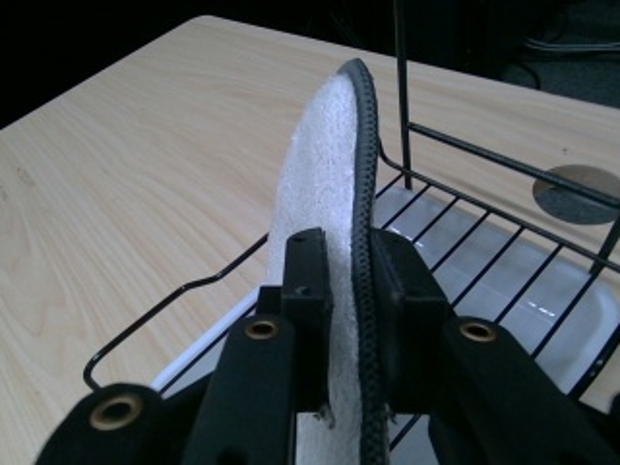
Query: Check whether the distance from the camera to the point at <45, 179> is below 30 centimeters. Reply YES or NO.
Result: NO
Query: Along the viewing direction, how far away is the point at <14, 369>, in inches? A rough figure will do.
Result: About 10 inches.
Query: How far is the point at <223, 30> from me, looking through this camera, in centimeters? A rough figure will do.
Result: Looks like 53 centimeters.
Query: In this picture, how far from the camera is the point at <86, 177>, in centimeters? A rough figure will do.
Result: Approximately 38 centimeters.
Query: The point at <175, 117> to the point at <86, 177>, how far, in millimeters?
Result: Somewhere around 101 millimeters.
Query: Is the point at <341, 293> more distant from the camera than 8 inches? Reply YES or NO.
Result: NO
